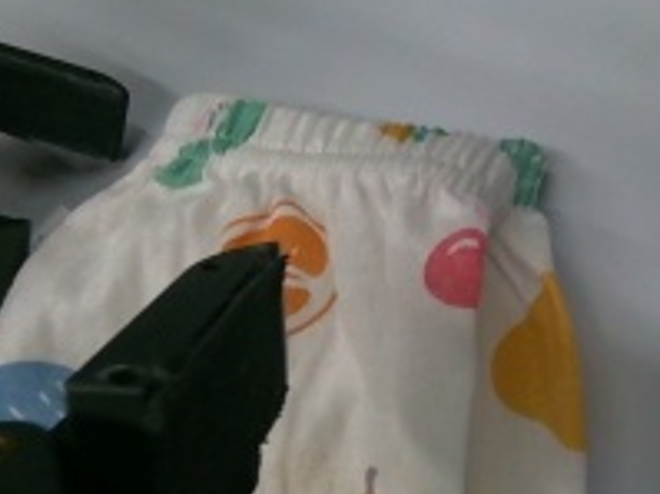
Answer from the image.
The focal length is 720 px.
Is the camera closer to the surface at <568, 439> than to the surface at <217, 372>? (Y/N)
N
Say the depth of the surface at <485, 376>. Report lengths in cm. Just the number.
13.0
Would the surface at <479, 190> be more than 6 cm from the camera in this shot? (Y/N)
Y
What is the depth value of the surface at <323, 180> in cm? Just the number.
13.9
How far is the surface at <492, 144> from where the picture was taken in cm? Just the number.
13.9
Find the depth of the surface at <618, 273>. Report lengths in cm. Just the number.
13.4
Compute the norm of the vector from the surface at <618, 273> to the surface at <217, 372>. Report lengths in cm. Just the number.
8.9
